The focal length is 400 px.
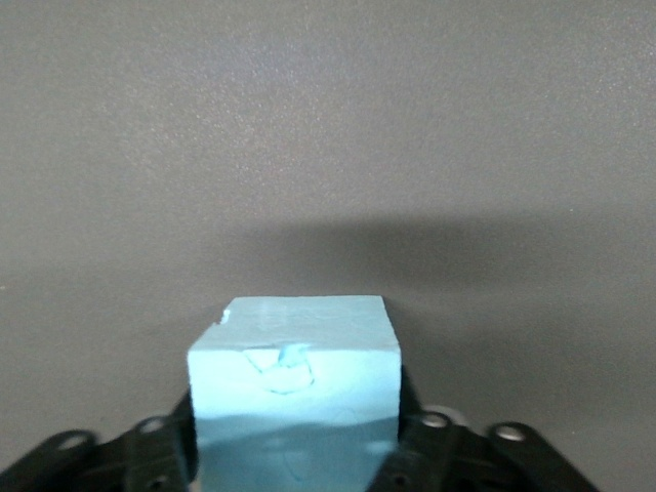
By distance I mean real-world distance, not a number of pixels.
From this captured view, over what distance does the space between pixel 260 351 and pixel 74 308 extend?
0.10 metres

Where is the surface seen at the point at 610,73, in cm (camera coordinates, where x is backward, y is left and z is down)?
(-14.5, -10.3, -6.5)

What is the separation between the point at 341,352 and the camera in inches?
4.28

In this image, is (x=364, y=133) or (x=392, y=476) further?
(x=364, y=133)

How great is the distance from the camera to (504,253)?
15.6 cm

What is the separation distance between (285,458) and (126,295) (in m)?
0.10

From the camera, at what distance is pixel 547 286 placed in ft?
0.52

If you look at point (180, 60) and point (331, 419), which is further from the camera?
point (180, 60)

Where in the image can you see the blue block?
[294,374]

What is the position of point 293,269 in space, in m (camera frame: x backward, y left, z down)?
(-0.159, 0.015, 0.007)

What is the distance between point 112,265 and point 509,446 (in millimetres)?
154

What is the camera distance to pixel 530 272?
0.515 feet

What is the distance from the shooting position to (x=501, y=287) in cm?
15.8

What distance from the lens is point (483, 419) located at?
0.17 metres

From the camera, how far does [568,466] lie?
9.3 centimetres

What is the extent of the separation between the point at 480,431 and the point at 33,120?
0.724 ft

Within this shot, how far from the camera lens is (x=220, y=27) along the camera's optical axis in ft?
0.48

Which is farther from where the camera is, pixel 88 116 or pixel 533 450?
pixel 88 116
